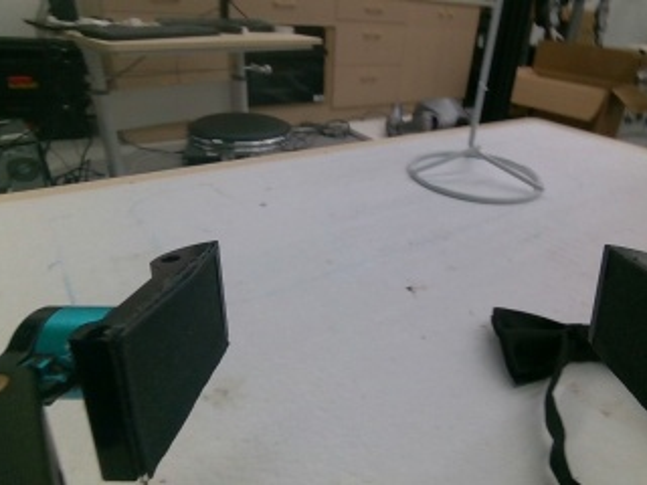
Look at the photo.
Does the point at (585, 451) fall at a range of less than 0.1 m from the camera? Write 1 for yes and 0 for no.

0

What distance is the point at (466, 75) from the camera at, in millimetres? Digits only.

3449

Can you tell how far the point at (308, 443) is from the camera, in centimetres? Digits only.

17.4

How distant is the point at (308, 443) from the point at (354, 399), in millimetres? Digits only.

30

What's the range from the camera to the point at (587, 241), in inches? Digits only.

12.8

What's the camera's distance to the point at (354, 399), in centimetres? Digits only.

19.3

